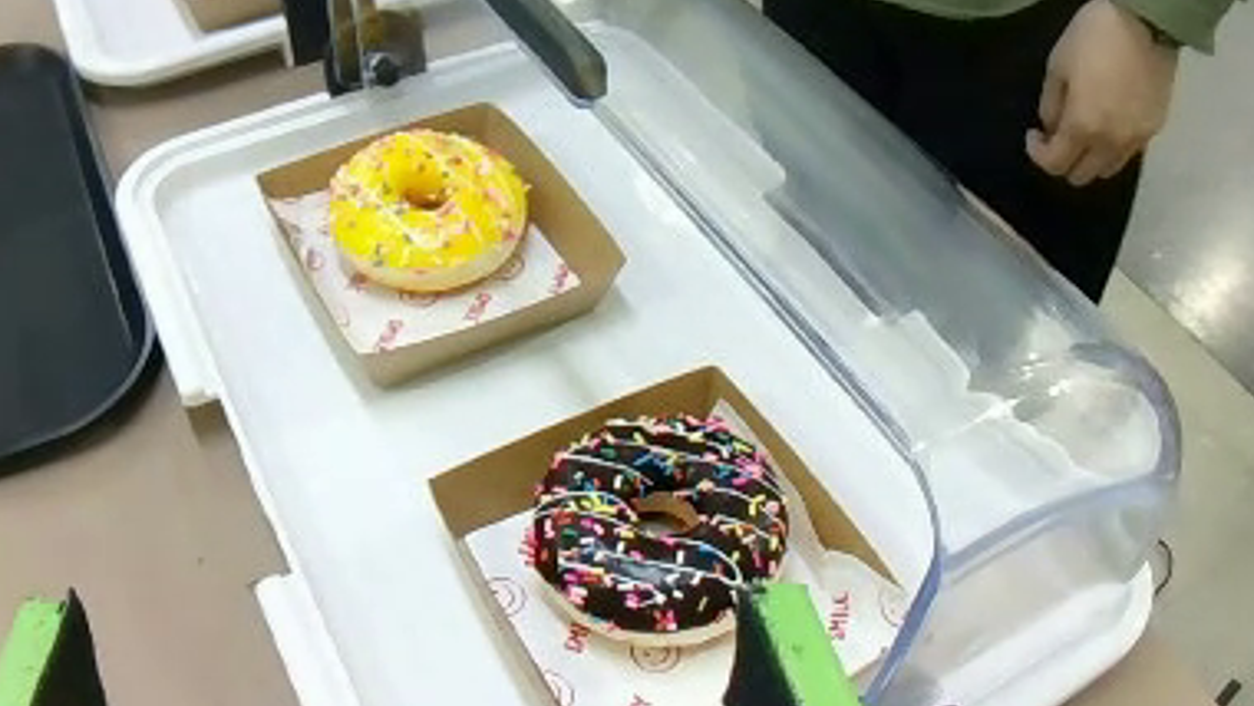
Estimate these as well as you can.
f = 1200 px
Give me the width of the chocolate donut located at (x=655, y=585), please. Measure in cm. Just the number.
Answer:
9.2
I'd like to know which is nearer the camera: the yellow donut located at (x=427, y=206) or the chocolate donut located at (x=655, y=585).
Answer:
chocolate donut
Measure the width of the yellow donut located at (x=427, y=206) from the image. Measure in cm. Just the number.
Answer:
9.0
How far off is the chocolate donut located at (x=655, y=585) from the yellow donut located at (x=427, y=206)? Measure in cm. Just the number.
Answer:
23.3
